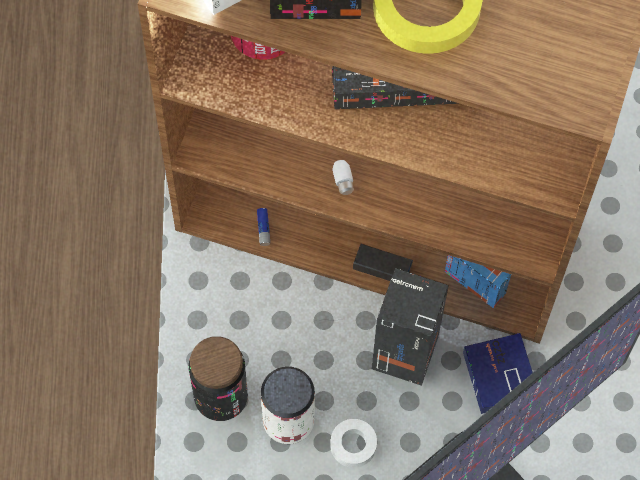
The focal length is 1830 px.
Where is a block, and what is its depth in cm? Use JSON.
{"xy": [379, 262], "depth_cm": 240.2}
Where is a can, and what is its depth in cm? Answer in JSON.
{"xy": [288, 405], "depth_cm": 223.2}
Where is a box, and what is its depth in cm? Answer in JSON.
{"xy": [479, 279], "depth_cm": 235.8}
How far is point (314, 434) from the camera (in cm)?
234.5
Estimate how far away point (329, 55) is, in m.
1.876
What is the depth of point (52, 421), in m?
3.330
